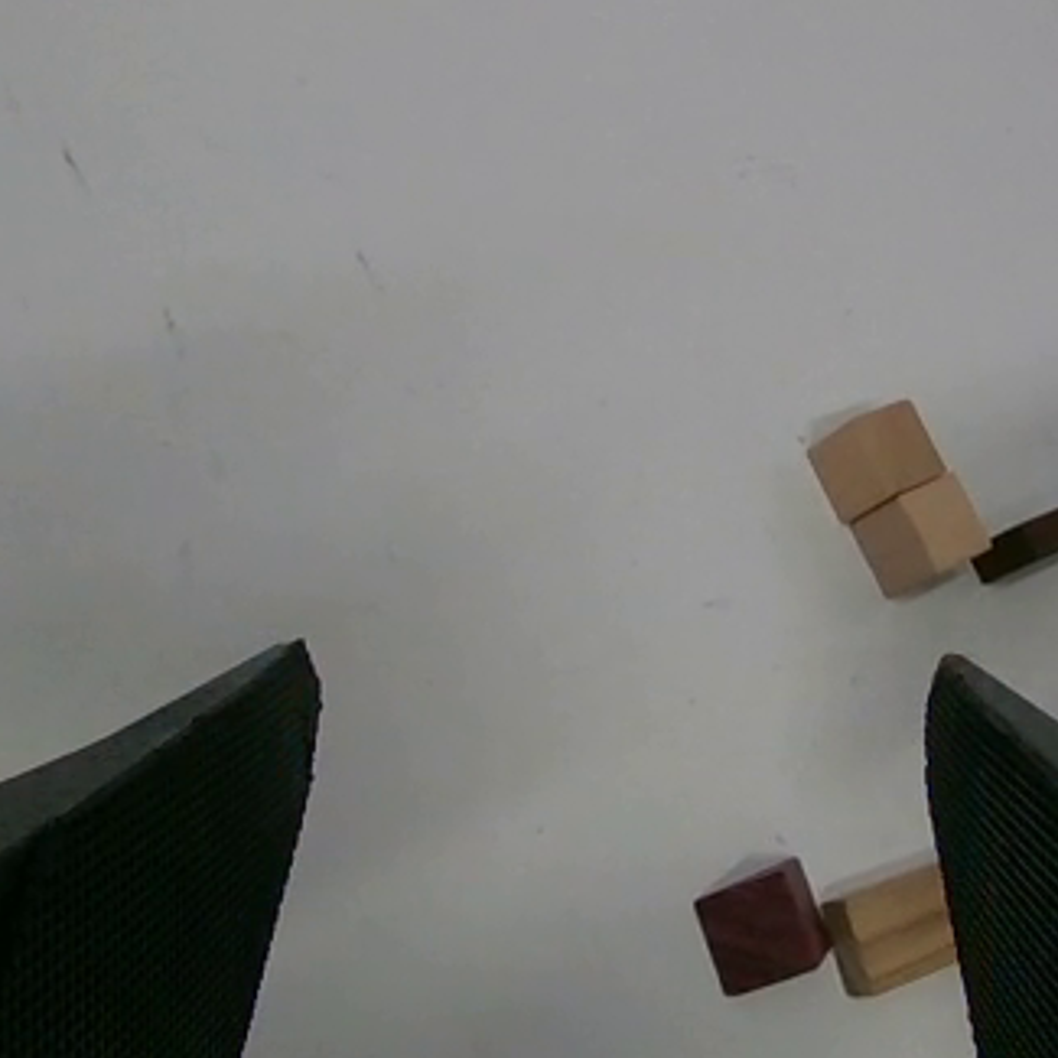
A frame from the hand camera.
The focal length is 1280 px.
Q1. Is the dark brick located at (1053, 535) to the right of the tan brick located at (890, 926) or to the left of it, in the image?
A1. right

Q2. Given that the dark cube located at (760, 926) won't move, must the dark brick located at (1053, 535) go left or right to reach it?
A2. left

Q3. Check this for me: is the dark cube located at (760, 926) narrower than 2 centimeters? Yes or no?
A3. No

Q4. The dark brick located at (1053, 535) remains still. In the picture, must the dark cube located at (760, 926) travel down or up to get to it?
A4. up

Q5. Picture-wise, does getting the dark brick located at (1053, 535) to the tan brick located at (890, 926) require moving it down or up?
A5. down

